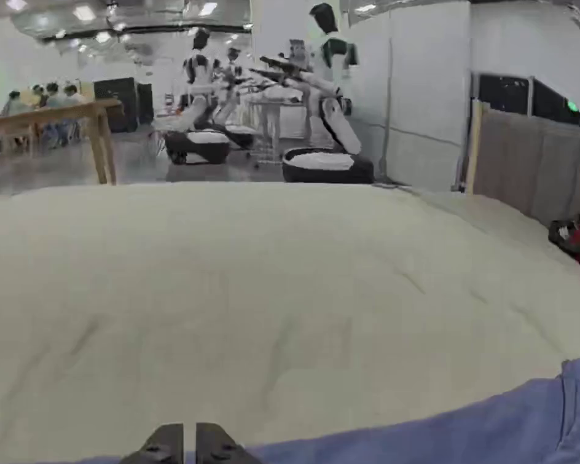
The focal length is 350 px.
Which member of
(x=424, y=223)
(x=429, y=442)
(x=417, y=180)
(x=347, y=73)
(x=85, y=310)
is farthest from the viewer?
(x=417, y=180)

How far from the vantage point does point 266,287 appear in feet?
1.516

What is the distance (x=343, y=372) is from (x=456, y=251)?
1.624ft

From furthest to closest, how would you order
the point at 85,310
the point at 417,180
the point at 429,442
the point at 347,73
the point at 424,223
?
1. the point at 417,180
2. the point at 347,73
3. the point at 424,223
4. the point at 85,310
5. the point at 429,442

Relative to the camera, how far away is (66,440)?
187 millimetres

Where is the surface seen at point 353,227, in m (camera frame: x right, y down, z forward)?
(0.138, -0.012, 0.759)

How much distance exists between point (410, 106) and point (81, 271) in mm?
3322

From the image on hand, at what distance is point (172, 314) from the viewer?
373 millimetres

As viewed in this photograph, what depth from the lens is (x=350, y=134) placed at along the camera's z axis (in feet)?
8.891

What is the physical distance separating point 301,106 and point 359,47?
996mm

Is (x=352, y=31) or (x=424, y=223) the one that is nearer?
(x=424, y=223)

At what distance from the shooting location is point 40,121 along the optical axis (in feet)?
4.520

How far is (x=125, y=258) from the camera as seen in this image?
0.496 meters

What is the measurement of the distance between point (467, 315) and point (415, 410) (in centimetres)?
22.9

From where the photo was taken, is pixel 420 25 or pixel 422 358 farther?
pixel 420 25

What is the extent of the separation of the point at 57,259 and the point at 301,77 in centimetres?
220.7

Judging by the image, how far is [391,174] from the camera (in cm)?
351.5

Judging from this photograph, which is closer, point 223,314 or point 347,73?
point 223,314

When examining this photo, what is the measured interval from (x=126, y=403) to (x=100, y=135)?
67.80 inches

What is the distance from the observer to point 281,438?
0.238 metres

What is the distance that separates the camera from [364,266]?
0.568m

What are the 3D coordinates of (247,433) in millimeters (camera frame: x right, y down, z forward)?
(-25, 153, 236)

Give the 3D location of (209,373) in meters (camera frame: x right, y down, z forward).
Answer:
(-0.068, 0.128, 0.292)
